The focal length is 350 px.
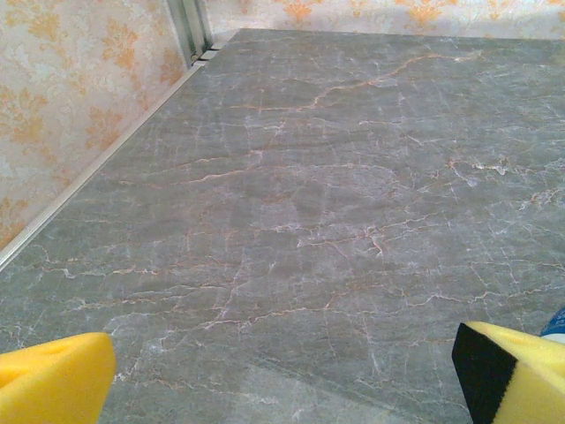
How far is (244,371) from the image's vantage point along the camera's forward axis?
0.551 ft

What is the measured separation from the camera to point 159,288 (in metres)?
0.205

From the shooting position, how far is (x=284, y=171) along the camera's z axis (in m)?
0.261

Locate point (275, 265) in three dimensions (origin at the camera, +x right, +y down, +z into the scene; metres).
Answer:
(-0.001, 0.031, 0.207)

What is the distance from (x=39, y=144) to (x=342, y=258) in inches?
11.74

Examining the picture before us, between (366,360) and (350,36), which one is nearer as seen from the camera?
(366,360)

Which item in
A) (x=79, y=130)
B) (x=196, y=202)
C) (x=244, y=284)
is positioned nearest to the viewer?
(x=244, y=284)

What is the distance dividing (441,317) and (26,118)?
359 mm

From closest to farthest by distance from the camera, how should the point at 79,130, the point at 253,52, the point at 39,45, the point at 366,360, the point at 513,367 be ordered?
the point at 513,367, the point at 366,360, the point at 39,45, the point at 79,130, the point at 253,52

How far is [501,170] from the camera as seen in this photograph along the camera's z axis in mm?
238

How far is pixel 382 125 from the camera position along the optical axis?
0.937ft

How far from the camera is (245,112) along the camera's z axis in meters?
0.320

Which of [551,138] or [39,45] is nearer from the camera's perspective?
[551,138]

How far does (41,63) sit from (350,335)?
0.343 m

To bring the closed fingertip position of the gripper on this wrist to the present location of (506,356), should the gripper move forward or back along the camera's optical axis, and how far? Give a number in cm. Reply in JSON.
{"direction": "back", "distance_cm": 2.4}

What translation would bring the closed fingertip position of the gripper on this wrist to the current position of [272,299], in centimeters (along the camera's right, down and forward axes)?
(-0.4, 1.3, 9.9)

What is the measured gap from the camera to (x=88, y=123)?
364 mm

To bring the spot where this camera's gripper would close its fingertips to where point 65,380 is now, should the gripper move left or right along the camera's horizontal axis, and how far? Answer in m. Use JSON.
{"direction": "left", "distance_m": 0.049}

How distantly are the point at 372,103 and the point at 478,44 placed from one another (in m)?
0.158

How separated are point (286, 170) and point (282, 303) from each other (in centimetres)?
10.8

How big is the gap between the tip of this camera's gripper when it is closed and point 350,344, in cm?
9.0

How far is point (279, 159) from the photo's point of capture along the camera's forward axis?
271mm

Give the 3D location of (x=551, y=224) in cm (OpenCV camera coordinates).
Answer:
(16.3, 0.7, 20.5)

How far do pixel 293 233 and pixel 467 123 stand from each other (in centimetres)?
17.5

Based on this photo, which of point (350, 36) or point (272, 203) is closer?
point (272, 203)

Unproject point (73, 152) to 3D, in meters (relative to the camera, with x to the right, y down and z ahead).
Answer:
(-0.210, -0.062, 0.354)

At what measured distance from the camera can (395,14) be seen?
386 millimetres
